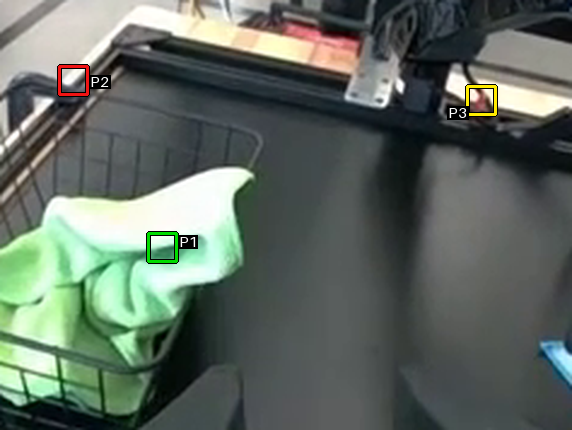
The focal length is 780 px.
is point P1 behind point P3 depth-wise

No

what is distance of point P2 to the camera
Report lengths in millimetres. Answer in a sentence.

I'd say 897 mm.

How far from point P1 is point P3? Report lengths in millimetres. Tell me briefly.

Roughly 554 mm in a straight line.

